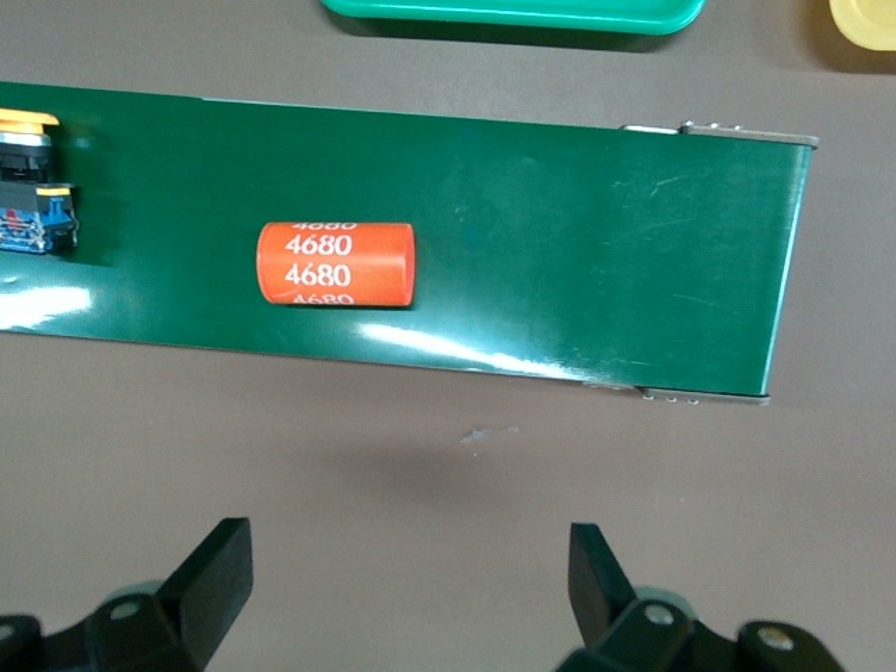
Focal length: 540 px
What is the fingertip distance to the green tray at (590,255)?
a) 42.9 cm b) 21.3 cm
b)
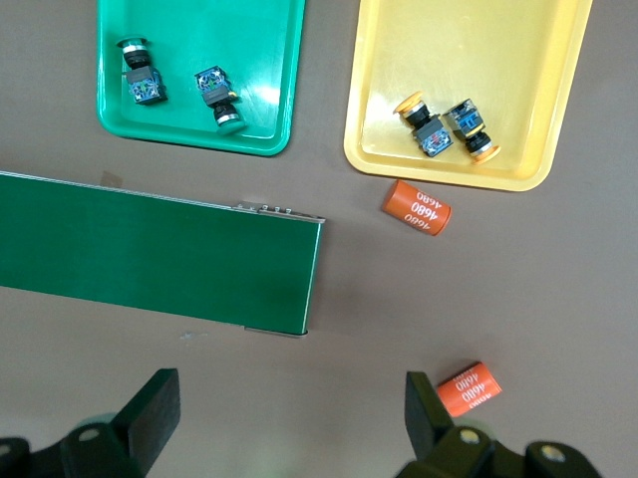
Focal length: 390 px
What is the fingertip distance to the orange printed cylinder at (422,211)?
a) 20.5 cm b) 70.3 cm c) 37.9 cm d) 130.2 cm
c)
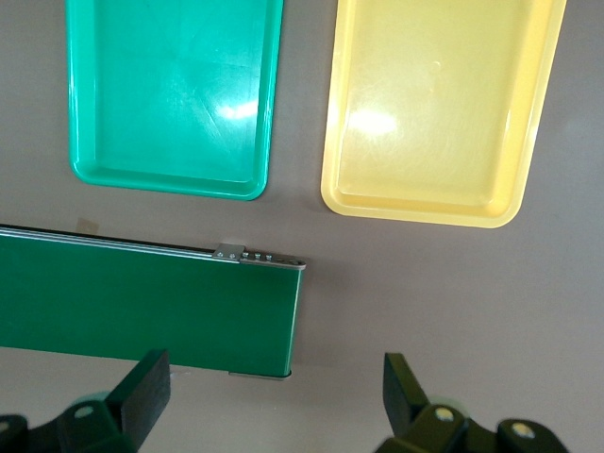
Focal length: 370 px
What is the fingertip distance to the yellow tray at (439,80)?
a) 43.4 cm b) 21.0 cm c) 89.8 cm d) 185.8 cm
a)
